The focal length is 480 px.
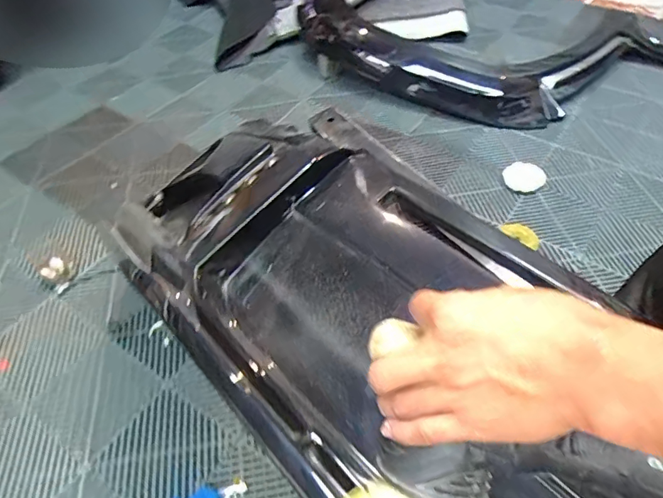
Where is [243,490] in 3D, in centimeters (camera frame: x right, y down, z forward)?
(-15.1, 41.7, 82.6)

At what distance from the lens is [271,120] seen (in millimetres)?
1500

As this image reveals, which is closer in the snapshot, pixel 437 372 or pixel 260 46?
pixel 437 372

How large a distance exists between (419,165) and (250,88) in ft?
2.179

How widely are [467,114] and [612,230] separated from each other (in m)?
0.543

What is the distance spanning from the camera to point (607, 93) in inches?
59.60

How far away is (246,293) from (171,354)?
0.492 meters

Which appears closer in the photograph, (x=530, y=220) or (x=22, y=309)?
(x=22, y=309)

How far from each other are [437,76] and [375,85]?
0.216m

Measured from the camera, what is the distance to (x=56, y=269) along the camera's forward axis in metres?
1.122

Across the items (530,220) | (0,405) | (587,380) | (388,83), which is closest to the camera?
(587,380)

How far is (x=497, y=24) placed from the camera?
71.62 inches

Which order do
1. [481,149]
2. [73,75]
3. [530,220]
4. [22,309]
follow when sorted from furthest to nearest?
[73,75] → [481,149] → [530,220] → [22,309]

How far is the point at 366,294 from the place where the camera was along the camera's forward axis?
0.542 metres

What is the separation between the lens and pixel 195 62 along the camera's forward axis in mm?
1749

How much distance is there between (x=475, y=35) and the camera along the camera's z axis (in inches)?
69.29

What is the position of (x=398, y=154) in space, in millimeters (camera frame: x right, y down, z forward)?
(197, -277, 1402)

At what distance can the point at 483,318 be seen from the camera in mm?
263

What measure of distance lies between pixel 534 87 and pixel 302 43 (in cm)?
81.3

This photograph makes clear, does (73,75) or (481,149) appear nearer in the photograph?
(481,149)

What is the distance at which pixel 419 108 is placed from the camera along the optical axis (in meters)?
1.531

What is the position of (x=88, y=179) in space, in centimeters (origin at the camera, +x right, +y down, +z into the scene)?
(-67.7, -19.4, 133.0)

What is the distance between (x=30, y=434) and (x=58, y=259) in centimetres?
40.8
